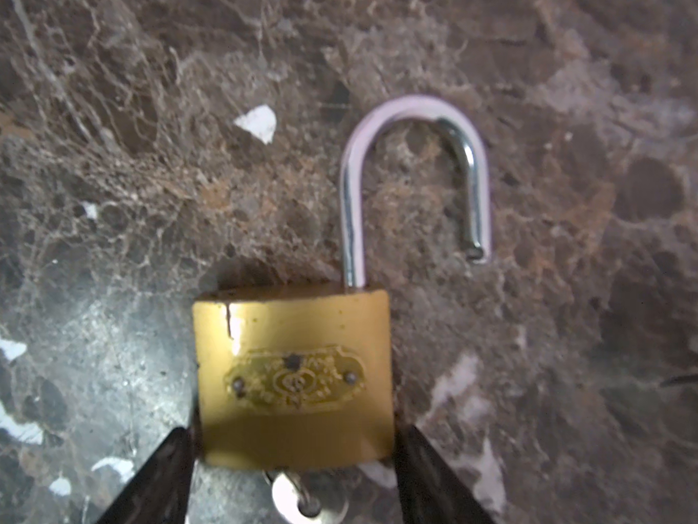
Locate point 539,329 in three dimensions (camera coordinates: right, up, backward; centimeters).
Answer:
(5.0, -1.7, -10.4)

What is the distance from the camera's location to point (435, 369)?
0.335ft

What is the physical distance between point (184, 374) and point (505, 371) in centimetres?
9.0

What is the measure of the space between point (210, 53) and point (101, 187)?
1.78 inches

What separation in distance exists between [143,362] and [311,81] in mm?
87

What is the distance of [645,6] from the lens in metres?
0.097

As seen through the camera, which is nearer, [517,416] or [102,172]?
[102,172]

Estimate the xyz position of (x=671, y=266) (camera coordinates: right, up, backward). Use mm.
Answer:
(83, -1, -106)

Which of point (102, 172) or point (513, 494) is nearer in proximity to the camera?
point (102, 172)

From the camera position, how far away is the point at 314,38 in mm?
87

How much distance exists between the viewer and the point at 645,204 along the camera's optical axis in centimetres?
10.3

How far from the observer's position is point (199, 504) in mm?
98

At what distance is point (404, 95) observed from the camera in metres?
0.092

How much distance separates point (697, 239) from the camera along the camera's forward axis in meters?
0.106

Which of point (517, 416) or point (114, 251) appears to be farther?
point (517, 416)

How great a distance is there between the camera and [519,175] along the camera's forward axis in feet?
0.323

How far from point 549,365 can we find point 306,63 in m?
0.101

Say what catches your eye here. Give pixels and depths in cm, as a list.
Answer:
- brass padlock (293, 377): 8.1 cm
- small silver key (301, 505): 9.5 cm
